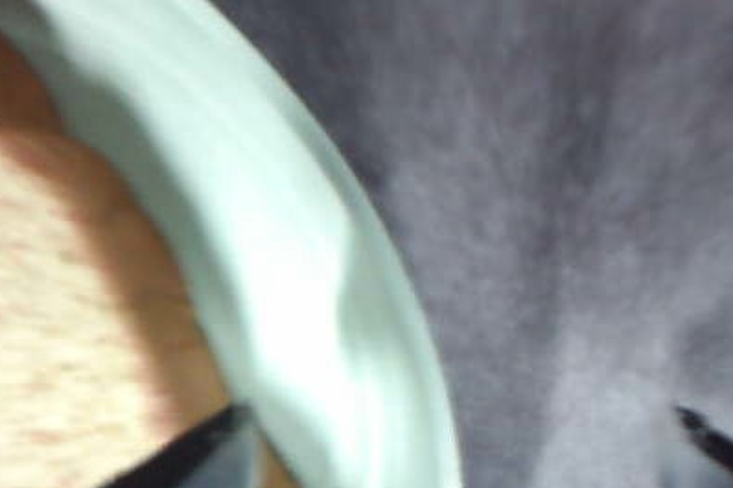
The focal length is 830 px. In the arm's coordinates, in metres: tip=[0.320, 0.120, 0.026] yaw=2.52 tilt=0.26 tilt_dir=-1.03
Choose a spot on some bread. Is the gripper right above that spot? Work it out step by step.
Bread: pixel (35, 358)
Where the gripper would land: (463, 411)
Offset right in the picture ≈ -0.077 m
Offset up in the picture ≈ 0.003 m
Picture right, in the arm's axes = (cos(yaw), sin(yaw)) = (cos(2.52), sin(2.52)) = (-0.813, 0.582)
Picture up, in the arm's axes = (-sin(yaw), cos(yaw)) = (-0.582, -0.813)
Move = offset right * picture right + offset up * picture up = -0.077 * (-0.813, 0.582) + 0.003 * (-0.582, -0.813) = (0.061, -0.047) m
New position = tip + move = (0.320, 0.120) + (0.061, -0.047) = (0.381, 0.073) m
Distance to move = sqrt(0.061^2 + (-0.047)^2) = 0.077 m
Lined up (within 0.02 m)? 0.077 >= 0.02, so no
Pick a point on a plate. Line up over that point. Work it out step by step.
Plate: pixel (310, 315)
Where the gripper would land: (463, 411)
Offset right in the picture ≈ -0.033 m
Offset up in the picture ≈ 0.010 m
Picture right, in the arm's axes = (cos(yaw), sin(yaw)) = (cos(2.52), sin(2.52)) = (-0.813, 0.582)
Picture up, in the arm's axes = (-sin(yaw), cos(yaw)) = (-0.582, -0.813)
Move = offset right * picture right + offset up * picture up = -0.033 * (-0.813, 0.582) + 0.010 * (-0.582, -0.813) = (0.021, -0.027) m
New position = tip + move = (0.320, 0.120) + (0.021, -0.027) = (0.341, 0.093) m
Distance to move = sqrt(0.021^2 + (-0.027)^2) = 0.034 m
Lined up before moving (within 0.02 m)? 0.034 >= 0.02, so no
